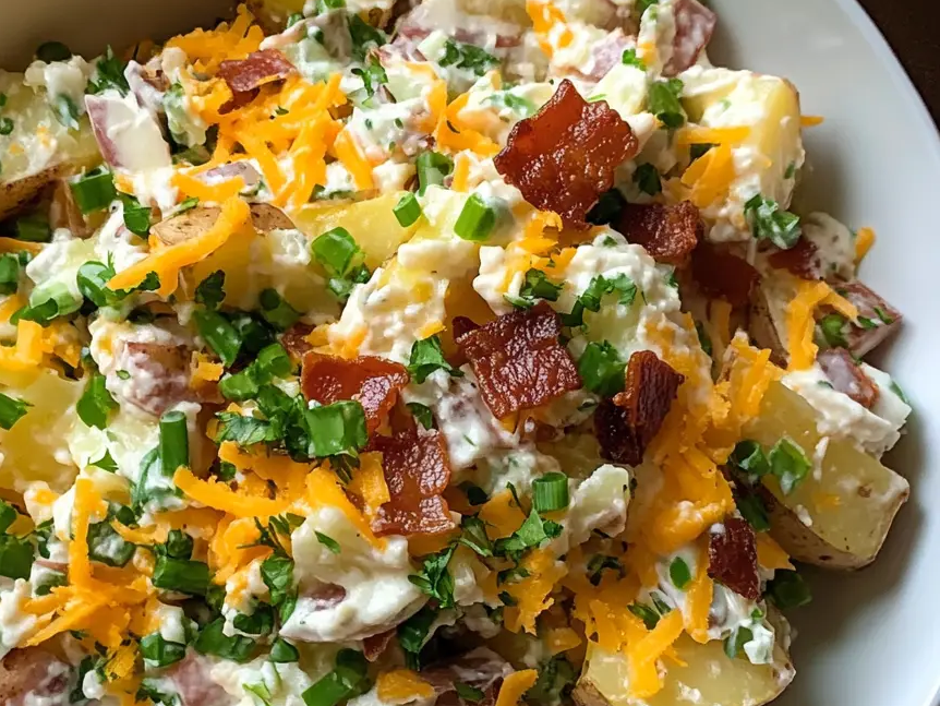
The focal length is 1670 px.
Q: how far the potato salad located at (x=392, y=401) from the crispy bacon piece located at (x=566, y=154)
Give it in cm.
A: about 6.1 centimetres
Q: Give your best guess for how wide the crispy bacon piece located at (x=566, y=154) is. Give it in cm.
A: about 2.5 centimetres
